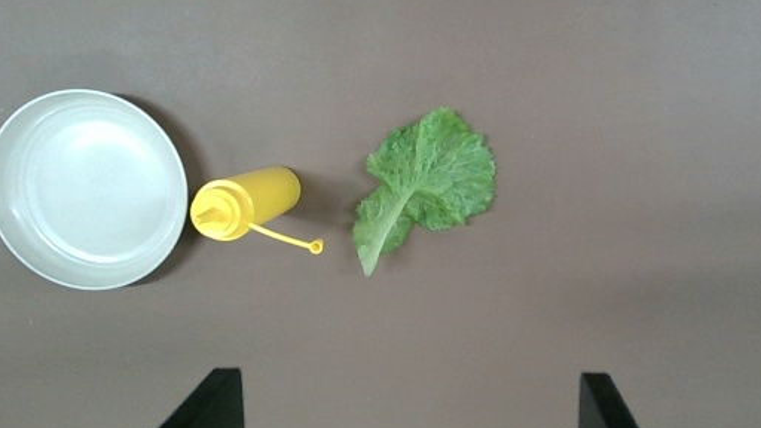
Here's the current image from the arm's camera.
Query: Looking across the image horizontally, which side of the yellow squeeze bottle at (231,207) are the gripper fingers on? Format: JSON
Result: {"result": "right"}
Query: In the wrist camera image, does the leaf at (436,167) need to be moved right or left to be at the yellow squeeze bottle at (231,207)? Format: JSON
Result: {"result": "left"}
